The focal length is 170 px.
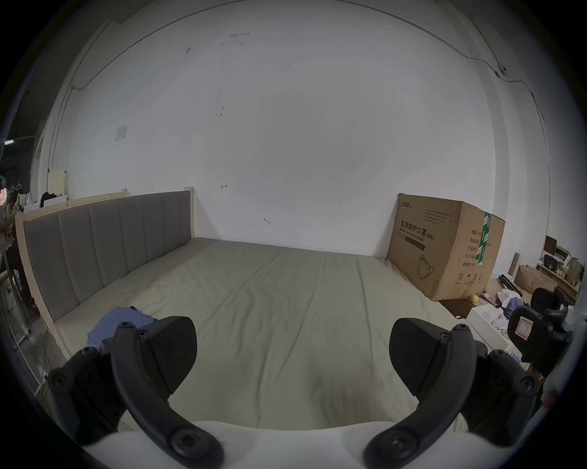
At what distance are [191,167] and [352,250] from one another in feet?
4.433

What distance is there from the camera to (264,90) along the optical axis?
933 mm

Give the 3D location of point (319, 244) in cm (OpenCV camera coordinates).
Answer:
(18.3, 6.6, 121.1)

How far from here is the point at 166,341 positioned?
0.171 ft

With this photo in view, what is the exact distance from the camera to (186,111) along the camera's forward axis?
0.966 m

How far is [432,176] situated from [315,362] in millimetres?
1467

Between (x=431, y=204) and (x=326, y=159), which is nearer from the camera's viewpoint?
(x=431, y=204)

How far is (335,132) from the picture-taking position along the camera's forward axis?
3.308 feet

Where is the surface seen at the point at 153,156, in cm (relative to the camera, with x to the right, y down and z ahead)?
(-119.5, -67.5, 105.6)

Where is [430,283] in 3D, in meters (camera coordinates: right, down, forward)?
(0.691, 0.242, 0.679)

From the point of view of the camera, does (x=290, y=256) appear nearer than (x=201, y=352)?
No

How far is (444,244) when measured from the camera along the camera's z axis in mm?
621

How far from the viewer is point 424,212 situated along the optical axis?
798 millimetres

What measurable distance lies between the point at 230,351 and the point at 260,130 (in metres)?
1.202

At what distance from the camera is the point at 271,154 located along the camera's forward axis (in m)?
1.066

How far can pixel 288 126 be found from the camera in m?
1.009

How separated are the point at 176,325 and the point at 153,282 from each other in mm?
750

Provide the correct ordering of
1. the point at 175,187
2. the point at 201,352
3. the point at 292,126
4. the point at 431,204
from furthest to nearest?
the point at 175,187 → the point at 292,126 → the point at 431,204 → the point at 201,352

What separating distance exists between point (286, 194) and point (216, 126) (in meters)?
0.733

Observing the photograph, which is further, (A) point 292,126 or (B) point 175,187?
(B) point 175,187

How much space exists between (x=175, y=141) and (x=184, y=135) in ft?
0.313

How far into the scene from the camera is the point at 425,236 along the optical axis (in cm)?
78.0

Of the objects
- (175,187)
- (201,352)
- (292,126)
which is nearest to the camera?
(201,352)
